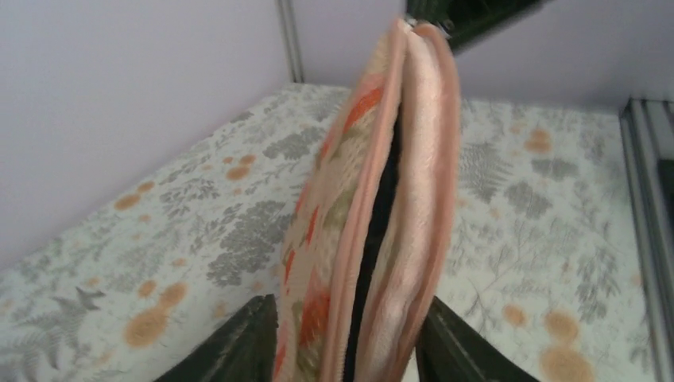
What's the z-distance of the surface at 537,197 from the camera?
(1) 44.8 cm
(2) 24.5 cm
(1) 44.8 cm
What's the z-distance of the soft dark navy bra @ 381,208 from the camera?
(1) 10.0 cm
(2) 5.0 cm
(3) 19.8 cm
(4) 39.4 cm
(1) 10.0 cm
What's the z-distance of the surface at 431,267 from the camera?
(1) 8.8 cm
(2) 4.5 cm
(1) 8.8 cm
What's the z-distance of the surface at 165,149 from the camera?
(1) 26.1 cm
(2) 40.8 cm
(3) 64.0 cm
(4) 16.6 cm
(3) 64.0 cm
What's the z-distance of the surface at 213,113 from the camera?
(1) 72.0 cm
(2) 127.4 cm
(1) 72.0 cm
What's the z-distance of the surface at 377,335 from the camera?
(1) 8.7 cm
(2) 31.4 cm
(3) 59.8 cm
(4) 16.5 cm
(1) 8.7 cm
